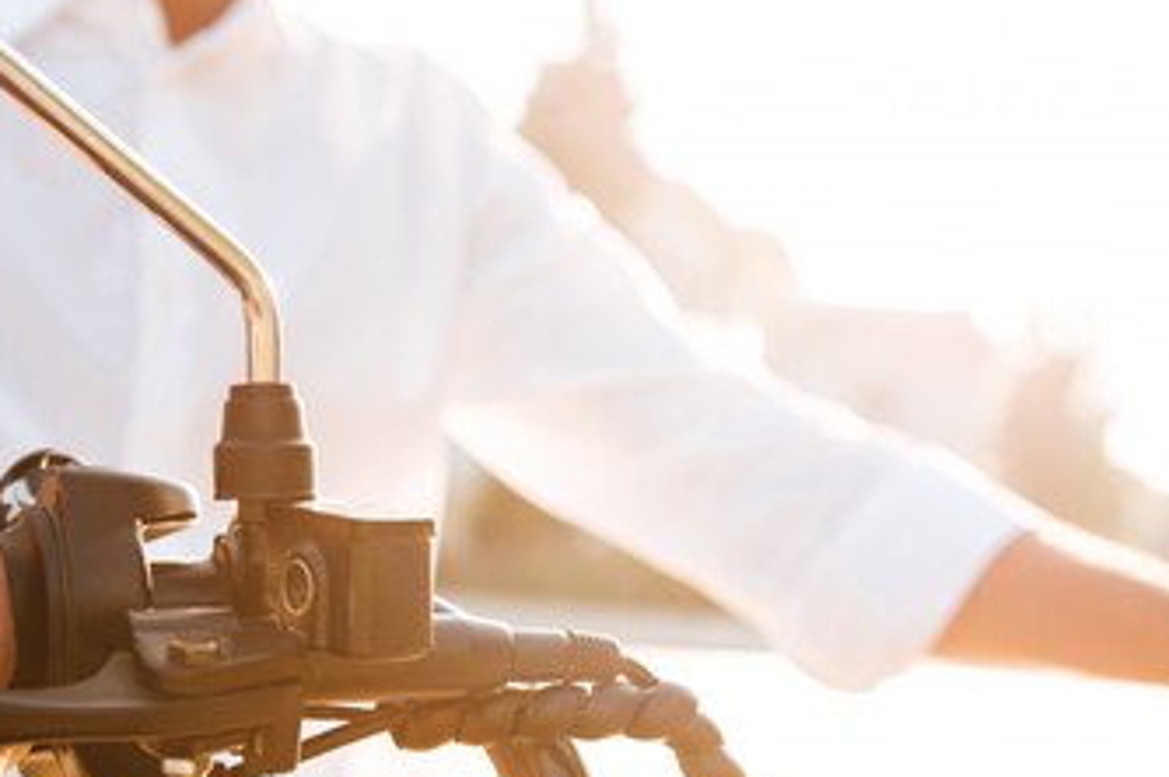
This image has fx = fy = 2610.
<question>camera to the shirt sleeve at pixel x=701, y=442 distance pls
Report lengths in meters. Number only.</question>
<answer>1.29</answer>
